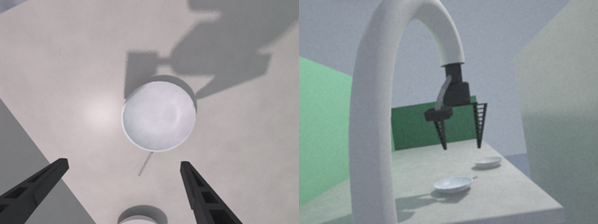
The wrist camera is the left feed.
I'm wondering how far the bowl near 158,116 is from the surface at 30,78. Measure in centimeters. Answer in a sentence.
The actual distance between the surface at 30,78 and the bowl near 158,116 is close to 20.1 cm.

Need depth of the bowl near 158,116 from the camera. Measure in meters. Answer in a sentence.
The bowl near 158,116 lies at roughly 0.214 m from the camera.

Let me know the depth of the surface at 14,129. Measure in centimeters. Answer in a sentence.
The depth of the surface at 14,129 is 52.5 cm.

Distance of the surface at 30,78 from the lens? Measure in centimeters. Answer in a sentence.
Seen from the camera, the surface at 30,78 lies at a depth of 19.2 cm.

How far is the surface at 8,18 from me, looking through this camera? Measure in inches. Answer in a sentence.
The estimated depth of the surface at 8,18 from the camera is 6.7 in.

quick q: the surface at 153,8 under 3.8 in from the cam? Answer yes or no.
no

